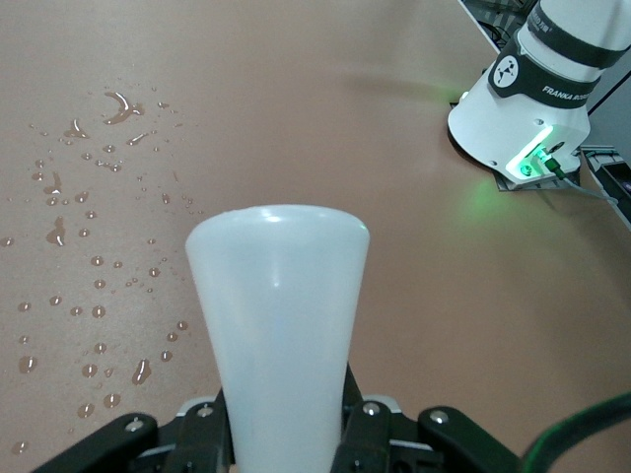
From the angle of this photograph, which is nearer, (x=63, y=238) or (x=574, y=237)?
(x=63, y=238)

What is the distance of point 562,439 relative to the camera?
352 mm

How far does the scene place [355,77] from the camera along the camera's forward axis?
0.598 meters

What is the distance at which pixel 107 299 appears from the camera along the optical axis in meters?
0.328

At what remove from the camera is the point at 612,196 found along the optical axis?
597 millimetres

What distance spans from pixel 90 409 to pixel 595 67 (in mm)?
602

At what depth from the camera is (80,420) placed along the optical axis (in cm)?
27.8

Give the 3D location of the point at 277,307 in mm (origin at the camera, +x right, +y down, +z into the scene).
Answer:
(-14, 24, 130)

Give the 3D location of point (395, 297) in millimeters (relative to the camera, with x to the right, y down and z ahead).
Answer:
(82, 62, 403)

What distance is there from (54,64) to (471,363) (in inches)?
23.09

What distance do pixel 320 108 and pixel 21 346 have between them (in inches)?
16.95

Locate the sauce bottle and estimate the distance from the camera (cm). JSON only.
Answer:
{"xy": [277, 334], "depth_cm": 13.0}

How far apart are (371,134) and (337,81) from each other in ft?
0.378

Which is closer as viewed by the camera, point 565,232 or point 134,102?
point 134,102

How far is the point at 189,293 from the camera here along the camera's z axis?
350mm

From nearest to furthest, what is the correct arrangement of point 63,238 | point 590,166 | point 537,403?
point 63,238
point 537,403
point 590,166

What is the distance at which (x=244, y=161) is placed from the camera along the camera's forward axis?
0.451 metres

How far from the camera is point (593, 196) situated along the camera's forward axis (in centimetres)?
58.7
